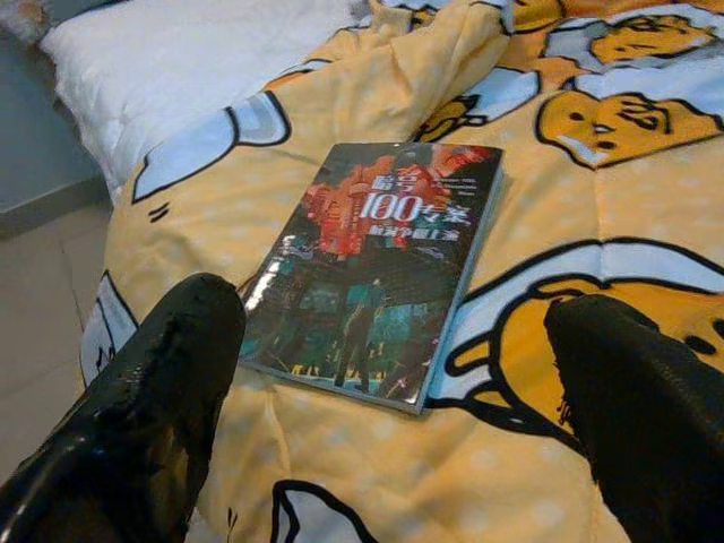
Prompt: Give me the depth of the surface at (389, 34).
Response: 51.6 cm

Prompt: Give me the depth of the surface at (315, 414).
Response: 24.7 cm

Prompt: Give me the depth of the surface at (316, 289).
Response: 30.3 cm

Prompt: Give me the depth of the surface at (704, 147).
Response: 32.2 cm

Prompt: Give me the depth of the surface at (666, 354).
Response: 7.1 cm

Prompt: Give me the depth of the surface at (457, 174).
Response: 32.8 cm

